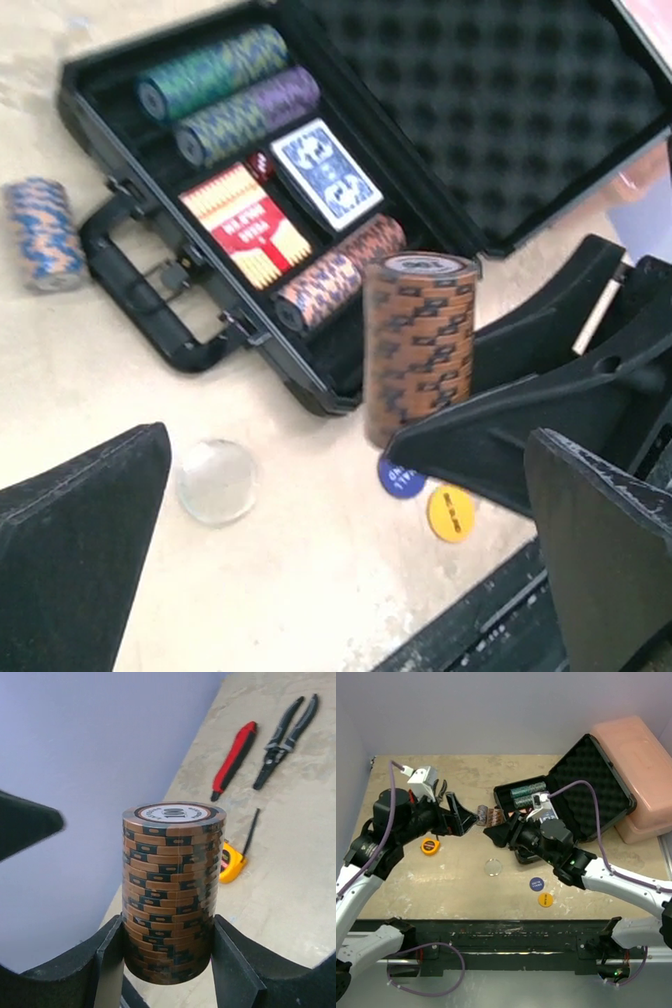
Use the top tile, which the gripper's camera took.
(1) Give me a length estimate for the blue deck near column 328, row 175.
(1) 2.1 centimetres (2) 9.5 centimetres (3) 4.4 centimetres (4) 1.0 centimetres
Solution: (2)
